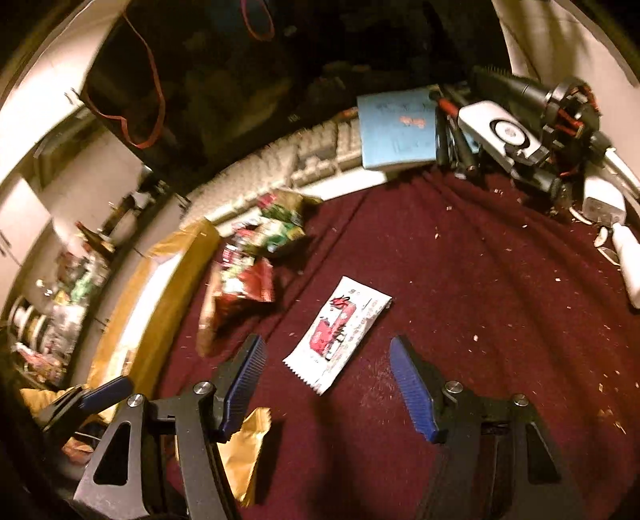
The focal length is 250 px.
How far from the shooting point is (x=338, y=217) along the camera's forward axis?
23.5 cm

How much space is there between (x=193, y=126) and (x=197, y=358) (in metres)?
0.402

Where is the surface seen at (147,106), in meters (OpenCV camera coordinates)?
(-0.334, -0.314, 0.288)

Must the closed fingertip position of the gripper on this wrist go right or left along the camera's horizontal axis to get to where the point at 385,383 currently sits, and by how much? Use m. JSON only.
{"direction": "right", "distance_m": 0.031}

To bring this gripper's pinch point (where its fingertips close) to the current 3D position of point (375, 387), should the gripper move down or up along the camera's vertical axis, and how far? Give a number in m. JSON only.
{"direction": "down", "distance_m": 0.025}

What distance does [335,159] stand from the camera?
0.903 feet

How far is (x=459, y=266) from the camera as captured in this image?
0.141 metres

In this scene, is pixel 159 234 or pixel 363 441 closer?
pixel 363 441

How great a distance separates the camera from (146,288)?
412mm

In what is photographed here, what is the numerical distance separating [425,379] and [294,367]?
99 mm

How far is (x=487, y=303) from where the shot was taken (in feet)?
0.385

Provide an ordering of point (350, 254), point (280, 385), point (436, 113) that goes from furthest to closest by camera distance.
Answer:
point (436, 113), point (350, 254), point (280, 385)

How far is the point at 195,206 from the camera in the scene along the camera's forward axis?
432mm

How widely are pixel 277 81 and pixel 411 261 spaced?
0.333 metres

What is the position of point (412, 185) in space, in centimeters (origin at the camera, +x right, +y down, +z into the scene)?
(8.1, -8.3, 21.0)

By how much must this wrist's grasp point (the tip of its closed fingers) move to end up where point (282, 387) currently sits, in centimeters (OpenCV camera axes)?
(-3.0, 3.9, 2.2)

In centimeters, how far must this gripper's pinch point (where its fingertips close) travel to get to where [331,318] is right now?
3.6

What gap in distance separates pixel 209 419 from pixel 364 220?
19.1cm

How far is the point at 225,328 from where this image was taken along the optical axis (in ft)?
0.700

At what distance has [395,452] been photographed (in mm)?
96

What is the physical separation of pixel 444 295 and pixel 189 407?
0.459 feet

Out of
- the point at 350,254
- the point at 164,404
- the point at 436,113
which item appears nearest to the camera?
the point at 164,404

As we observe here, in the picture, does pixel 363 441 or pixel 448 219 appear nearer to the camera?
pixel 363 441

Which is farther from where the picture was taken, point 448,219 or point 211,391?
point 448,219

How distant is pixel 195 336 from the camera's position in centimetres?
23.4

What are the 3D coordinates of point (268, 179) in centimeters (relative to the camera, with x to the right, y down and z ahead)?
(-8.2, -13.5, 32.7)

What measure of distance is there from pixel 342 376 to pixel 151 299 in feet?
1.296
